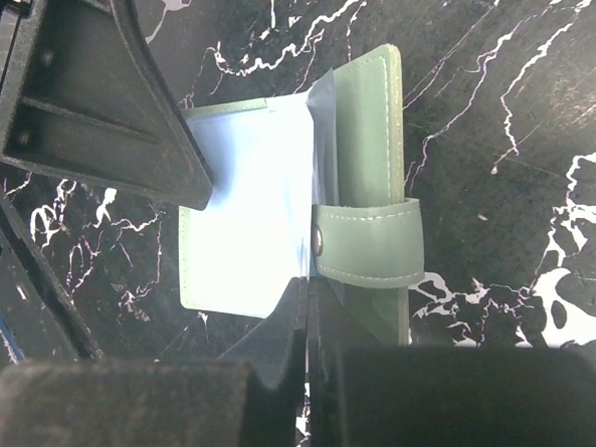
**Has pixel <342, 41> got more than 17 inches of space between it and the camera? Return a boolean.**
False

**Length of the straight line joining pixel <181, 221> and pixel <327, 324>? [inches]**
5.9 inches.

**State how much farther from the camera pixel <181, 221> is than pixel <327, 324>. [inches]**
5.2 inches.

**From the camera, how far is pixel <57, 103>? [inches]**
6.2 inches.

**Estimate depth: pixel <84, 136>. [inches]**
6.7 inches.

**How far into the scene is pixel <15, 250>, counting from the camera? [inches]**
13.3 inches.

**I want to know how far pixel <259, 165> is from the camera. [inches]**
7.8 inches.

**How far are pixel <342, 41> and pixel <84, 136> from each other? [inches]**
4.3 inches.

